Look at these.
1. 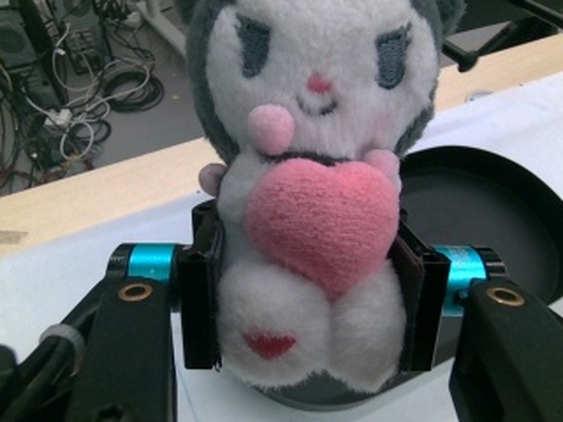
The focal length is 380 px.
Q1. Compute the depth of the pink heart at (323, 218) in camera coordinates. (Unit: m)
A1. About 0.057 metres.

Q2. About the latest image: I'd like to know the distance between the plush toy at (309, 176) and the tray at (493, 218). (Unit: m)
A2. About 0.337 metres.

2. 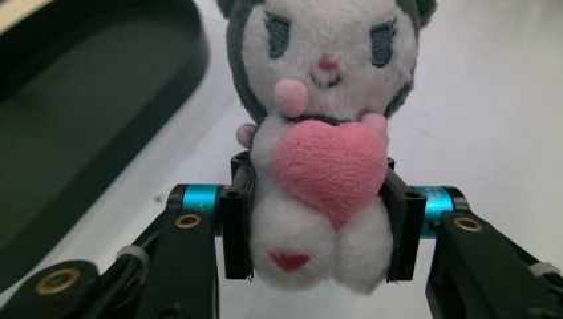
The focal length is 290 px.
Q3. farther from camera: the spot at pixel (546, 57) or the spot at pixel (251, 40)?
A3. The spot at pixel (546, 57).

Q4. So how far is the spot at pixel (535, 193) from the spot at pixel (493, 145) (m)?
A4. About 0.041 metres.

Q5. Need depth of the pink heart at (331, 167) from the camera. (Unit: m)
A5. About 0.056 metres.

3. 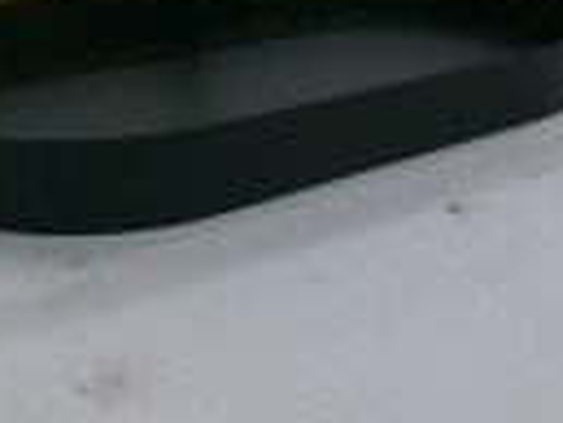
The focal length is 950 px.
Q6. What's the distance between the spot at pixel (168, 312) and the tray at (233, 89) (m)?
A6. About 0.161 metres.

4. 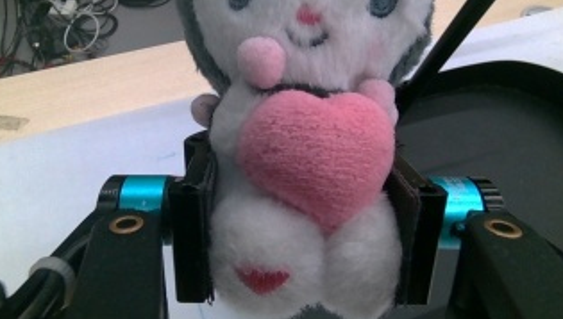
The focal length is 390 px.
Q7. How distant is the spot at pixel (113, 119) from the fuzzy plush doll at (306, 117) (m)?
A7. About 0.256 metres.

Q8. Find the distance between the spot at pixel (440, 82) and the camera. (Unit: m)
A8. About 0.313 metres.

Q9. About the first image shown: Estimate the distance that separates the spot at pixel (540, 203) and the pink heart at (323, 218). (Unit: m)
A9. About 0.354 metres.

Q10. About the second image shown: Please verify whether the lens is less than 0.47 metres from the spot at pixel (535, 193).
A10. Yes.

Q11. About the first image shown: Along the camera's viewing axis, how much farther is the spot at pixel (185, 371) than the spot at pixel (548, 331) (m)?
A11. About 0.189 metres.

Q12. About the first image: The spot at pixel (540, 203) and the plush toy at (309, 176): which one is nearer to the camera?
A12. The plush toy at (309, 176).

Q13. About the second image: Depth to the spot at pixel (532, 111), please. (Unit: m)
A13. About 0.224 metres.

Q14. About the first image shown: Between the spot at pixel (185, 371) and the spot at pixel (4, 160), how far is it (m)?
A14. About 1.371 metres.

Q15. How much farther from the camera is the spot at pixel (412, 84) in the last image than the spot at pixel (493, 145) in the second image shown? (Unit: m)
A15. 0.067 metres.

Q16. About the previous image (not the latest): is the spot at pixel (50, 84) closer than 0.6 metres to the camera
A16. Yes.

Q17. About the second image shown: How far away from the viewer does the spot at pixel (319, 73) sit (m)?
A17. About 0.063 metres.

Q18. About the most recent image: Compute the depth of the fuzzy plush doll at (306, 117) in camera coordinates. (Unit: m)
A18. About 0.059 metres.

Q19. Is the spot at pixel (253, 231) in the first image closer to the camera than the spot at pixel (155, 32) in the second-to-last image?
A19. Yes.

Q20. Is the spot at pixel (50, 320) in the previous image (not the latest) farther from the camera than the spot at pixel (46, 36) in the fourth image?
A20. No.

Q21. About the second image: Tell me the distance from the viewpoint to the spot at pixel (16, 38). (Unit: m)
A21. About 0.241 metres.

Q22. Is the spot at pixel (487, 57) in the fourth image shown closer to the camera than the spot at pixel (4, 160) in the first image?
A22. Yes.

